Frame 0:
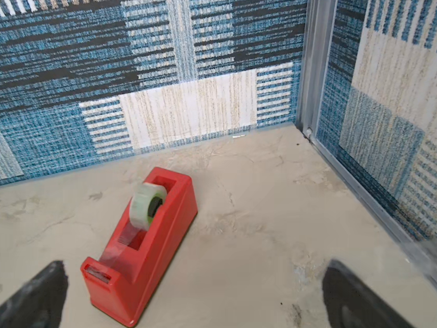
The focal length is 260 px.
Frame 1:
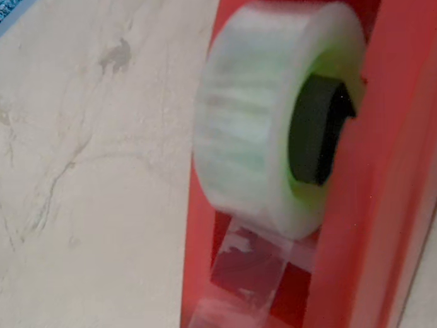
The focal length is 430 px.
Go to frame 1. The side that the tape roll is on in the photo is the right.
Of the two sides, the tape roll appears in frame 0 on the left.
